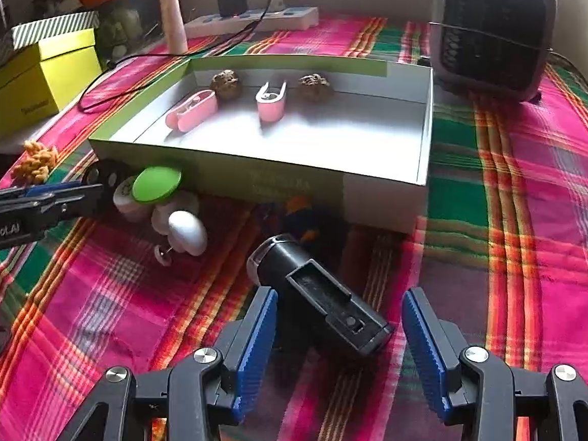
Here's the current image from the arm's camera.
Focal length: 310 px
(1) What horizontal direction, left or right, takes the black flashlight-like tube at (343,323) to the plaid cloth at (549,245) in this picture?
Options: right | left
Solution: right
(2) Which direction in the image, down or up, should the black flashlight-like tube be moved toward the plaid cloth at (549,245)?
Options: down | up
Solution: up
(3) Considering the gripper fingers open to 9 millimeters, is the black flashlight-like tube too wide to fit between them?
Options: No | Yes
Solution: Yes
